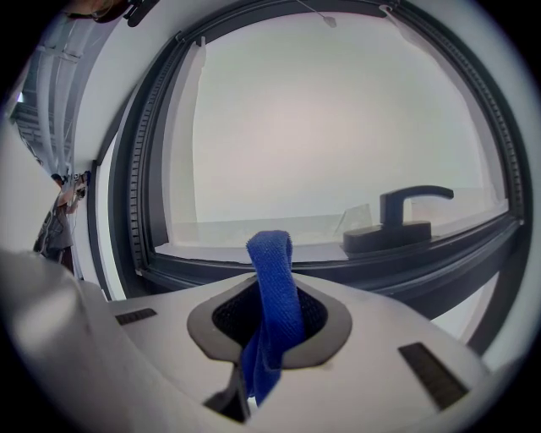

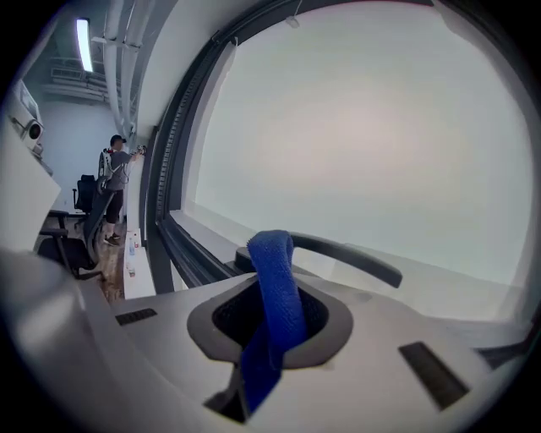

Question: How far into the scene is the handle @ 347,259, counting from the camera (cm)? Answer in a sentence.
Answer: It's about 9.1 cm away.

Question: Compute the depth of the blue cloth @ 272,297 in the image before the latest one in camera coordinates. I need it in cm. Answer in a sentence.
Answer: I'd estimate 6.8 cm.

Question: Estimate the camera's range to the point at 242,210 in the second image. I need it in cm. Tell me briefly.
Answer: Around 20.8 cm.

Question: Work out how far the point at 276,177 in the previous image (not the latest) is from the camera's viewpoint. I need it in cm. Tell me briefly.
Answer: About 17.6 cm from the camera.

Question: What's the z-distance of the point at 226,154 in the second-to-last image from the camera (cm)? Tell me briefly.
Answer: About 19.7 cm from the camera.

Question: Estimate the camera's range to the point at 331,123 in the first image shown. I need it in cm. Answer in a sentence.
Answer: It's 15.1 cm away.

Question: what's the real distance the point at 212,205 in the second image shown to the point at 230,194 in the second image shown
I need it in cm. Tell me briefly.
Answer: Somewhere around 6.7 cm.

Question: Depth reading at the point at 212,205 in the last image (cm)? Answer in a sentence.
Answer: It's roughly 26.3 cm from the lens.

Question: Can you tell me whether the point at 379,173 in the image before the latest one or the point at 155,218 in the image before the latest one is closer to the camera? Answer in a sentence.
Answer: That would be the point at 379,173 in the image before the latest one.

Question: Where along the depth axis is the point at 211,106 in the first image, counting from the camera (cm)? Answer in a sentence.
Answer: It's 20.5 cm away.

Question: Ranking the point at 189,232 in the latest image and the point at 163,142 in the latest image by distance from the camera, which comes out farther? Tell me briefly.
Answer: Farther: the point at 163,142 in the latest image

